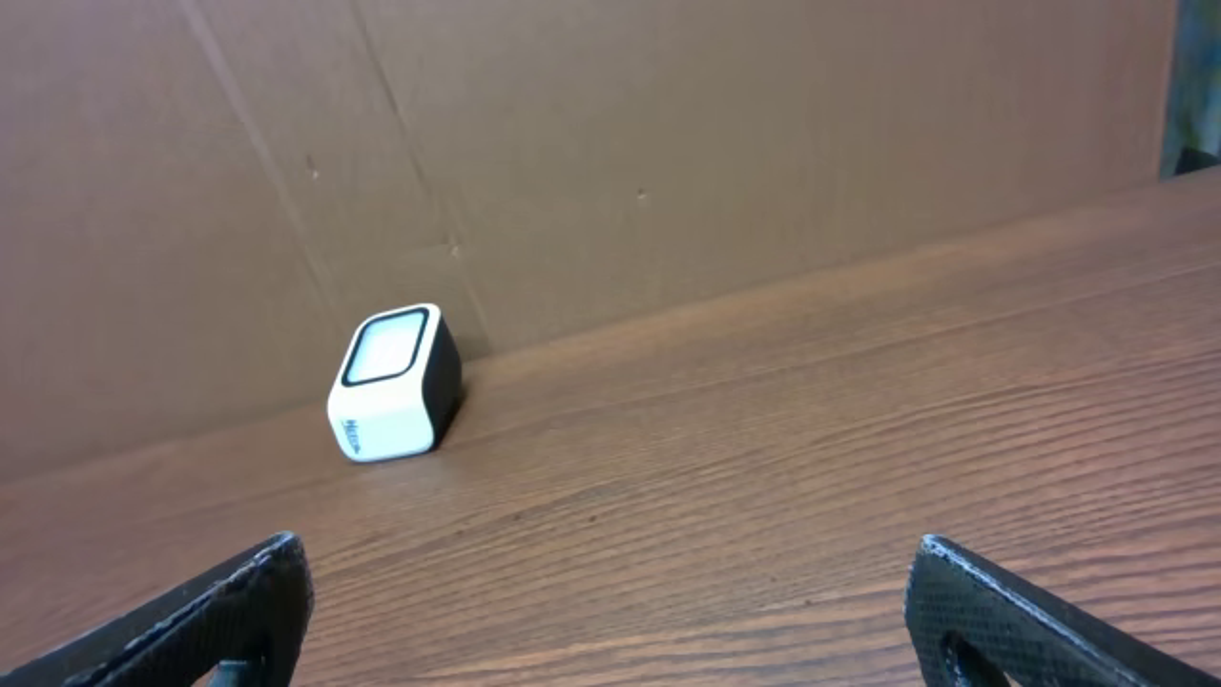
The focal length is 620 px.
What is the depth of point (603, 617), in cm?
31.6
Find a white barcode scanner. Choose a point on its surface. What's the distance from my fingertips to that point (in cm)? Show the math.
Where the fingertips would meet: at (603, 567), depth: about 9.5 cm
White barcode scanner: at (395, 392), depth: about 49.8 cm
Ahead = object depth - fingertip depth = 49.8 - 9.5 = 40.3 cm
Right of the fingertips: about -16.8 cm
Down from the fingertips: about 0.7 cm
Distance = sqrt(ahead^2 + right^2 + down^2) = sqrt(40.3^2 + (-16.8)^2 + 0.7^2) = 43.7 cm
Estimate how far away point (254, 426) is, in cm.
67.5
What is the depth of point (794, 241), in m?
0.605
